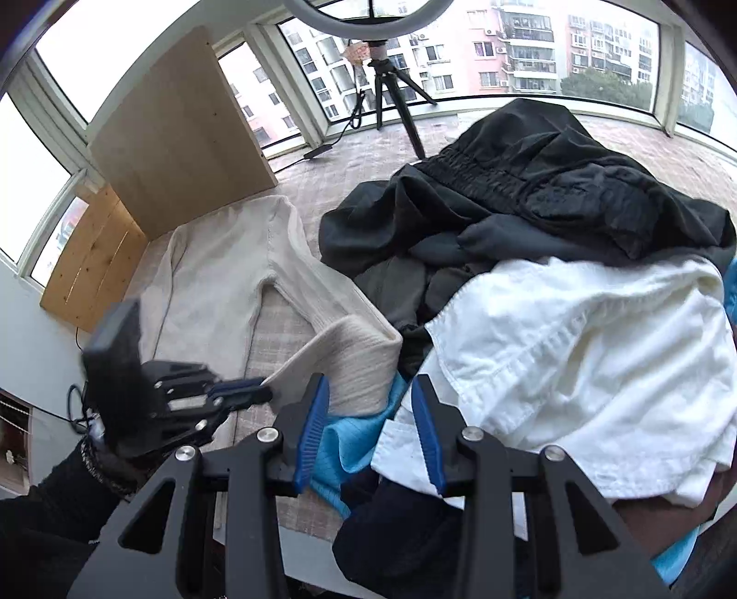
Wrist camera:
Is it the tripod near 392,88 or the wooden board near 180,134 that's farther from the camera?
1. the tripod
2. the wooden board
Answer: 2. the wooden board
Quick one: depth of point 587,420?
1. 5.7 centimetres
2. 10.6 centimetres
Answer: 2. 10.6 centimetres
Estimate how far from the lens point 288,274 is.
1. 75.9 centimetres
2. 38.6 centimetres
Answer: 2. 38.6 centimetres
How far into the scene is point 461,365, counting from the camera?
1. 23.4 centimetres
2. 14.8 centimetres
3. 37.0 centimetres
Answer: 2. 14.8 centimetres
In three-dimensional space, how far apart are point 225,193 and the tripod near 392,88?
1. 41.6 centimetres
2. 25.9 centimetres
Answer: 1. 41.6 centimetres
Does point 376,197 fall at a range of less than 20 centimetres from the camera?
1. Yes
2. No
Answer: 2. No
